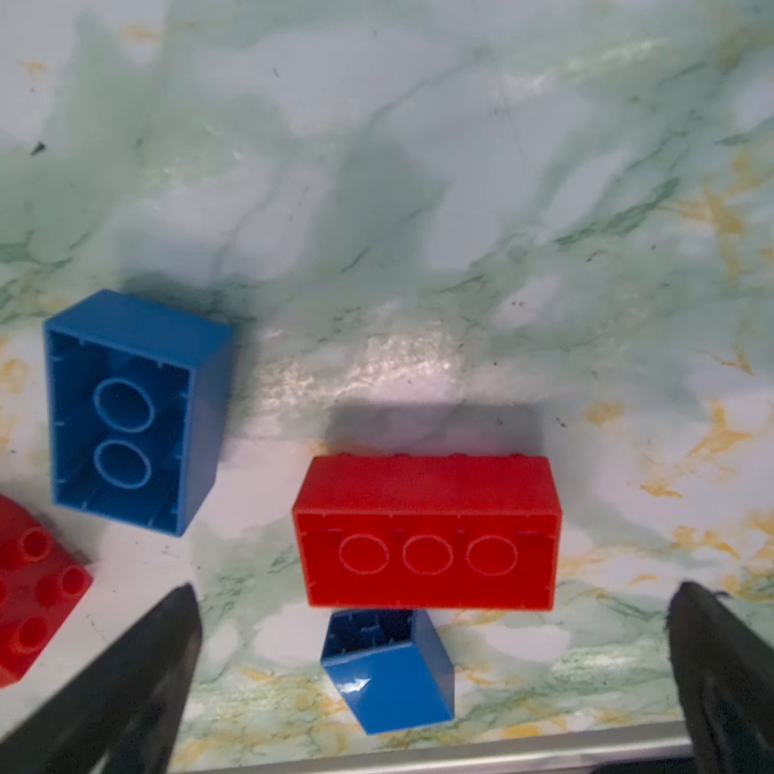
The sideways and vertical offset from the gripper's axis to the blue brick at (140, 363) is 6.4 centimeters to the left and 3.4 centimeters up.
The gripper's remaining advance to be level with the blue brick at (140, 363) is 3.4 centimeters.
